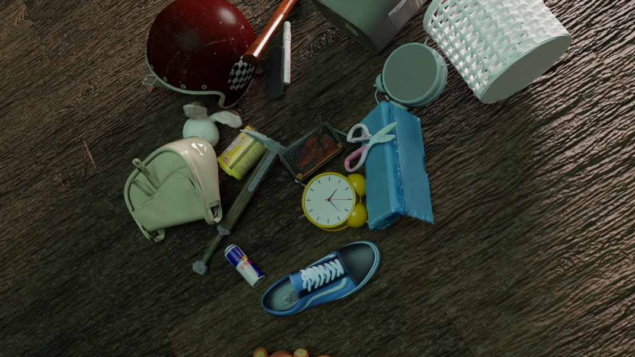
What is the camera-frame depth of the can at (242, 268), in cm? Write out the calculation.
Opposite edges: (227, 246), (260, 283)
Physical size across the line of sight ≈ 9.8 cm
Apparent size = sqrt((260 - 227)^2 + (283 - 246)^2) = 50 px
Focal length ≈ 540 px
Distance from the camera = focal length * physical size / apparent size = 540 * 9.8 / 50 = 105.8 cm
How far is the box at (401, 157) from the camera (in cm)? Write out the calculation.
Opposite edges: (385, 101), (399, 218)
Physical size across the line of sight ≈ 22.1 cm
Apparent size = sqrt((399 - 385)^2 + (218 - 101)^2) = 118 px
Distance from the camera = focal length * physical size / apparent size = 540 * 22.1 / 118 = 101.1 cm
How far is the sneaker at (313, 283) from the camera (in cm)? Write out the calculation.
Opposite edges: (264, 310), (379, 251)
Physical size across the line of sight ≈ 23.9 cm
Apparent size = sqrt((379 - 264)^2 + (310 - 251)^2) = 129 px
Distance from the camera = focal length * physical size / apparent size = 540 * 23.9 / 129 = 100.0 cm
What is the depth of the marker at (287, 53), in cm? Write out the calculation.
Opposite edges: (287, 21), (286, 84)
Physical size across the line of sight ≈ 13.9 cm
Apparent size = sqrt((287 - 286)^2 + (84 - 21)^2) = 63 px
Distance from the camera = focal length * physical size / apparent size = 540 * 13.9 / 63 = 119.1 cm
